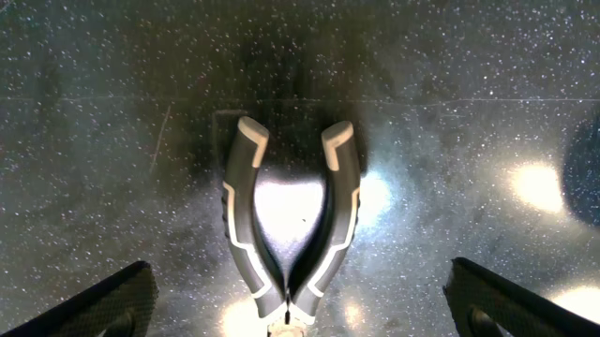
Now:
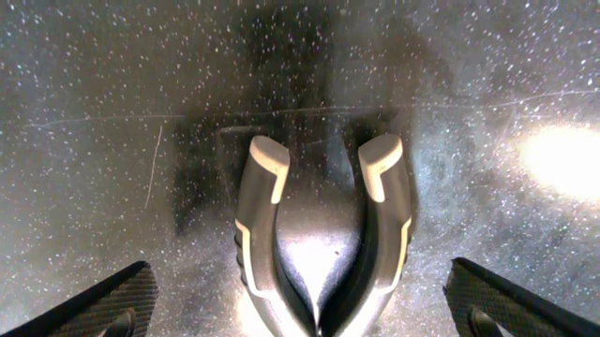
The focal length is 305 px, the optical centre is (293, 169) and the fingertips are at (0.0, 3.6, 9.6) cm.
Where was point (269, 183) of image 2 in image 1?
[252, 150]
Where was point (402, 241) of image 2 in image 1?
[353, 205]
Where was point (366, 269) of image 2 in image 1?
[325, 231]
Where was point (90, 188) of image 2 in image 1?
[106, 154]
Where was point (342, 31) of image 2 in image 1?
[311, 42]
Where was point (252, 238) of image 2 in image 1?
[236, 196]
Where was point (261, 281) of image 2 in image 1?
[241, 234]
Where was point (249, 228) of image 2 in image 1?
[234, 188]
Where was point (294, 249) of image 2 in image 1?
[269, 215]
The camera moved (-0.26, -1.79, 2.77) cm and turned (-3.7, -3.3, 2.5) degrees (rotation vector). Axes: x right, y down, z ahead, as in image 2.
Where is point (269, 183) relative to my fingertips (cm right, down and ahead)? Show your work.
In image 1: (252, 150)
Lens distortion: small
Corrected for the turn = (252, 150) rotated by (3.7, 3.3, -2.5) degrees = (268, 132)
Shift in y = 132 − 183 = -51 px
Pixels from centre = 132 − 169 = -37 px
Depth = (focal length × move down − pixels from centre × move ahead) / shift = (305 × (-1.79) − (-37) × 2.77) / (-51) = (-545.95 − (-102.49)) / (-51) = -443.46 / (-51) = 8.7 cm
Right of the camera = (x − centre x) × depth / focal length = (269 − 293) × 8.7 / 305 = -0.7 cm
Down from the camera = (y − centre y) × depth / focal length = (183 − 169) × 8.7 / 305 = 0.4 cm
Offset = (right, down, depth) − fingertips = (-0.7, 0.4, 8.7) − (0.0, 3.6, 9.6) = (-0.7, -3.2, -0.9) cm
Between the fingers? no
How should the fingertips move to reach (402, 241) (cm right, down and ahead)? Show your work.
In image 1: (353, 205)
Lens distortion: small
Corrected for the turn = (353, 205) rotated by (3.7, 3.3, -2.5) degrees = (372, 182)
Shift in y = 182 − 241 = -59 px
Pixels from centre = 182 − 169 = 13 px
Depth = (focal length × move down − pixels from centre × move ahead) / shift = (305 × (-1.79) − 13 × 2.77) / (-59) = (-545.95 − 36.01) / (-59) = -581.96 / (-59) = 9.9 cm
Right of the camera = (x − centre x) × depth / focal length = (402 − 293) × 9.9 / 305 = 3.5 cm
Down from the camera = (y − centre y) × depth / focal length = (241 − 169) × 9.9 / 305 = 2.3 cm
Offset = (right, down, depth) − fingertips = (3.5, 2.3, 9.9) − (0.0, 3.6, 9.6) = (3.5, -1.3, 0.3) cm
Between the fingers? maybe
